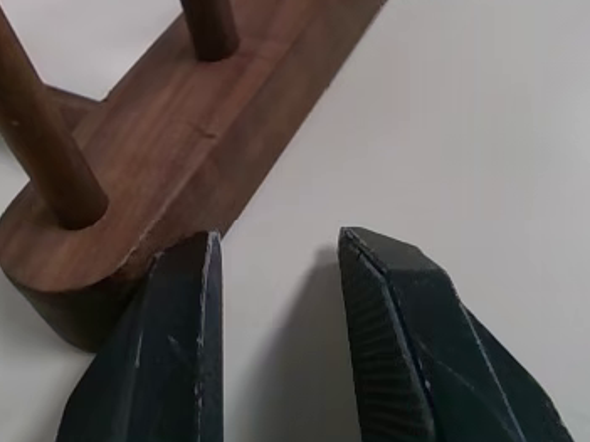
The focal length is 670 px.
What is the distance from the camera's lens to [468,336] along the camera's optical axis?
0.240 ft

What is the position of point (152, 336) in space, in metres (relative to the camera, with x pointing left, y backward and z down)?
(0.016, -0.072, 0.013)

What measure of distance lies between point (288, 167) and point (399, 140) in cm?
2.2

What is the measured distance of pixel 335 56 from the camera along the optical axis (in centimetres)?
13.6

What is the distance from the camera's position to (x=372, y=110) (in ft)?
0.44

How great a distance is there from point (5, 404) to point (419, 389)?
0.236 feet

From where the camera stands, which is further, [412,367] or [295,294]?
[295,294]

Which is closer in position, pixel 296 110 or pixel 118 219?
pixel 118 219

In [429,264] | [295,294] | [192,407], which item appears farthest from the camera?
[295,294]

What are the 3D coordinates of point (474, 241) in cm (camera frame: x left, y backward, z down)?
(-3.0, -11.4, 0.3)

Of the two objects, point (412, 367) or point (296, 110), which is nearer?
point (412, 367)

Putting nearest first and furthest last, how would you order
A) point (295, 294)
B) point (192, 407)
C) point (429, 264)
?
point (192, 407) < point (429, 264) < point (295, 294)

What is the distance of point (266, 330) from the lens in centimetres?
10.9

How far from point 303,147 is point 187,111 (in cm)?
2.8

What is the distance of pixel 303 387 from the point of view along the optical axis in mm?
102

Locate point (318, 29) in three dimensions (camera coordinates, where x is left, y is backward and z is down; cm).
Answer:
(-0.4, -12.5, -3.6)

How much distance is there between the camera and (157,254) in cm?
9.8

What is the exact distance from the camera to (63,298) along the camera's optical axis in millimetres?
93

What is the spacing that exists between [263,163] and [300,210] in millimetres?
11

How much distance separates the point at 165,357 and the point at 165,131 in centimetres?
4.9

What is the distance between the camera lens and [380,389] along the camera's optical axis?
0.08 metres

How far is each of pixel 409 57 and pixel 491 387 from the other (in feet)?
0.29

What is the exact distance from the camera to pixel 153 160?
0.10 m
